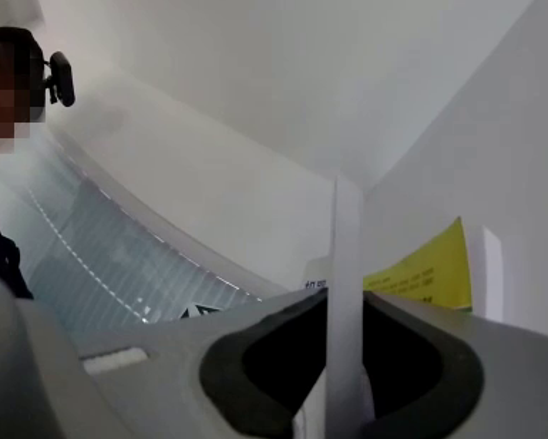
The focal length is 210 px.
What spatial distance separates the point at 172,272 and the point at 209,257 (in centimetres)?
9.7

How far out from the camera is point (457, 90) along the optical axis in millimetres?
286

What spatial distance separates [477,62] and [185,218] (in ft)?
2.555

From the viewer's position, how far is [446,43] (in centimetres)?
23.8

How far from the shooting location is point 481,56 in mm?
209

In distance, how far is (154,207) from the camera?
0.585 meters

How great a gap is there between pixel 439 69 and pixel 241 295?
694 millimetres

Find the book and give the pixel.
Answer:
(346, 285)

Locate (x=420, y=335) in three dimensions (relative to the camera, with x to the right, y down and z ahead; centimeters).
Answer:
(4.4, 4.0, 5.6)

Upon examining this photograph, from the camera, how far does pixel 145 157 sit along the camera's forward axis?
631 millimetres

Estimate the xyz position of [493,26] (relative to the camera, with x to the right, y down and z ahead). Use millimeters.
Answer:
(369, -354, 157)

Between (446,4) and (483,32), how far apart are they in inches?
3.57

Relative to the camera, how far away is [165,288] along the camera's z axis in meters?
0.518

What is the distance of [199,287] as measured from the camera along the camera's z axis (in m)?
0.540

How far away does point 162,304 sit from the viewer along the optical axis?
1.649 feet
